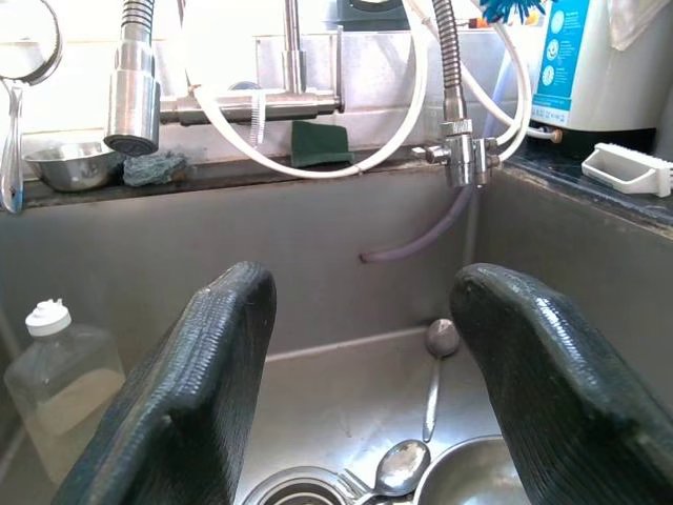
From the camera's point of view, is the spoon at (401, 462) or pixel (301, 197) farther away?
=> pixel (301, 197)
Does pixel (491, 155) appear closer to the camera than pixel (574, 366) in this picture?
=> no
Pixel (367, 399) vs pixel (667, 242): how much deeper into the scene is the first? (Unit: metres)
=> 0.182 m
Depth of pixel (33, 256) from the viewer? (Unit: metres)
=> 0.394 m
